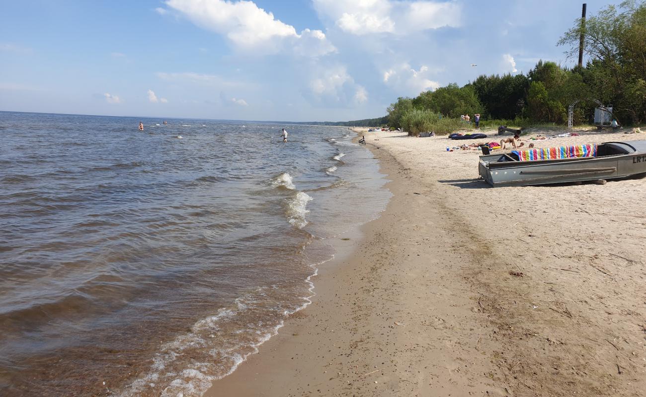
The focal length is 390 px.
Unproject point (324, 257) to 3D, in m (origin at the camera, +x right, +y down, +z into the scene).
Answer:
(0.02, 1.04, 6.91)

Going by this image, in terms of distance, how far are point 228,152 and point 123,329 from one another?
25.9 metres

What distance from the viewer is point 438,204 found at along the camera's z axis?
32.6 ft

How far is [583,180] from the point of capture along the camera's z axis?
34.2 feet

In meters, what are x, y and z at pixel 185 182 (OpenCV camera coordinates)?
(-5.28, -0.60, 14.94)

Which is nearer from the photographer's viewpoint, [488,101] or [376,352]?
[376,352]

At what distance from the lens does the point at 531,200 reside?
30.2 feet

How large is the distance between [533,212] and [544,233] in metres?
1.59

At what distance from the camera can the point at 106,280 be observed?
5.84 meters

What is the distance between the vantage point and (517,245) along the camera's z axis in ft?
20.7

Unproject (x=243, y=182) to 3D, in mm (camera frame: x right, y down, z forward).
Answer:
(-3147, -621, 15492)

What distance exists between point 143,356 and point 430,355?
2.82m

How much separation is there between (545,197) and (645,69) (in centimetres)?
1827

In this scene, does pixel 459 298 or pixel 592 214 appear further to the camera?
pixel 592 214

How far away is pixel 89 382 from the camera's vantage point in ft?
11.6

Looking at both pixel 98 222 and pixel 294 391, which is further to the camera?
pixel 98 222

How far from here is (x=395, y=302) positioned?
4.82 m

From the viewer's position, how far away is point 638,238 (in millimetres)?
5926

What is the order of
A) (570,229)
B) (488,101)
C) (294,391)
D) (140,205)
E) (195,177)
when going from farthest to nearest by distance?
(488,101) > (195,177) > (140,205) > (570,229) > (294,391)

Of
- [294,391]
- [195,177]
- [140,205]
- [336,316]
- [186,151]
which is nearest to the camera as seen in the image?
[294,391]

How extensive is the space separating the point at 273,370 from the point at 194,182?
40.5 ft

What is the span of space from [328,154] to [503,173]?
2066 cm

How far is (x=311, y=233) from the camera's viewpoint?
835 cm
